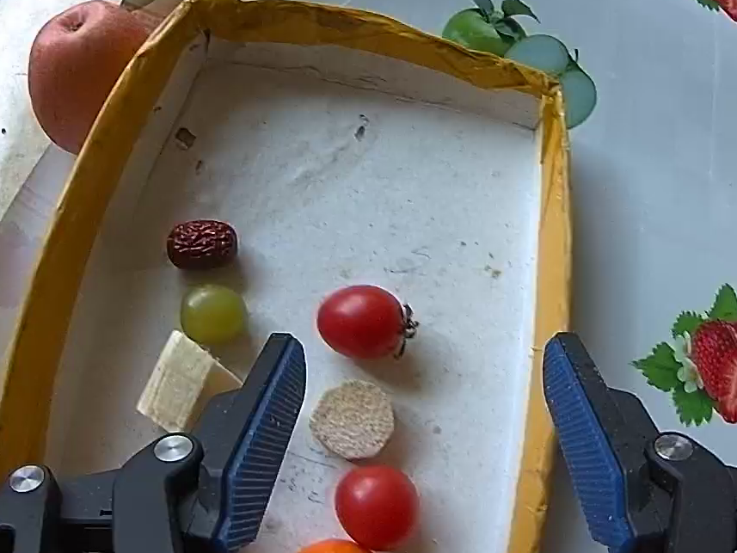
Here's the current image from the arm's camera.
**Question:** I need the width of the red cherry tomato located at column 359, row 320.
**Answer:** About 1.4 inches

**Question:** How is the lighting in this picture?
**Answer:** Soft and a bit dim

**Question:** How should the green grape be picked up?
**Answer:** Grip it gently around its sides so it doesn't get squashed.

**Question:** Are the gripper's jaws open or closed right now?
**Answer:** The gripper is open, with a wide gap between its two jaws.

